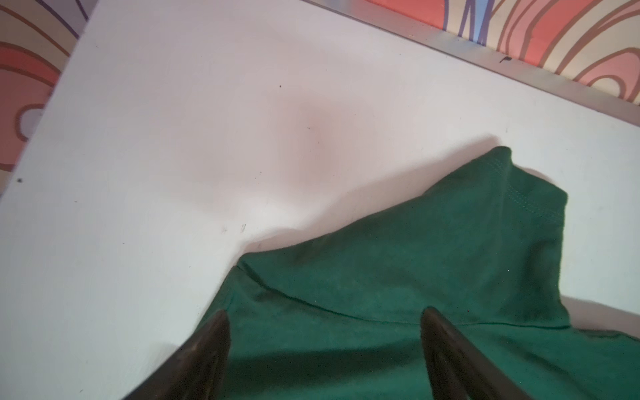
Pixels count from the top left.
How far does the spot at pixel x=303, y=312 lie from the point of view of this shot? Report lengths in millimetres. About 159 millimetres from the camera.
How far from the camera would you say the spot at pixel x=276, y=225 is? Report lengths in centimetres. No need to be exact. Roughly 17 centimetres.
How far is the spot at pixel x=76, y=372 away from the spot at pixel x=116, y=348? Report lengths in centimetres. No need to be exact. ~3 centimetres
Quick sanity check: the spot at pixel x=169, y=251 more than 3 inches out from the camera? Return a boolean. True
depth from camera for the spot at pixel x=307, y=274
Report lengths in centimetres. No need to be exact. 16 centimetres, roughly.
